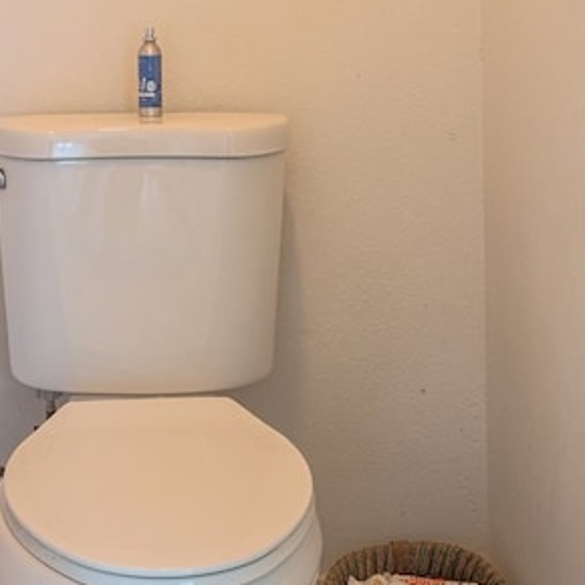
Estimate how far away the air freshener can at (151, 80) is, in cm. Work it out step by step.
Edge pixels: (150, 29), (149, 120)
Physical size ≈ 13.2 cm
Size in pixels = √((150 − 149)² + (120 − 29)²) = 91 px
Focal length ≈ 1230 px
Depth = focal length × physical size / size in pixels = 1230 × 13.2 / 91 = 178.4 cm
